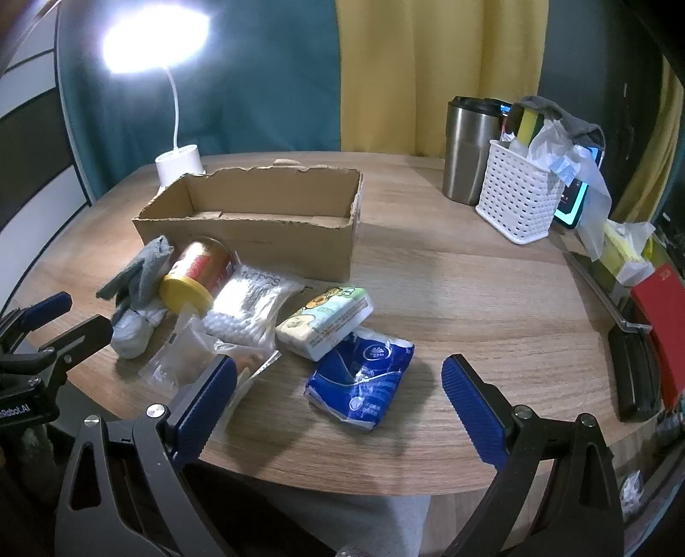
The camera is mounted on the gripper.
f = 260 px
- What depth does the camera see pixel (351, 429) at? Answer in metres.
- 0.159 metres
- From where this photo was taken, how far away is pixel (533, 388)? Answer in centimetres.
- 16.4 centimetres
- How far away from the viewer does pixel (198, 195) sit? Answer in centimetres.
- 33.4 centimetres
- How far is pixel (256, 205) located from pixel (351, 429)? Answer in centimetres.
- 29.5 centimetres
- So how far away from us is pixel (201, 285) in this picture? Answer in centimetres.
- 19.5 centimetres
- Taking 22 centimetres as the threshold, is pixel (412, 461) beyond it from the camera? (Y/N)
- N
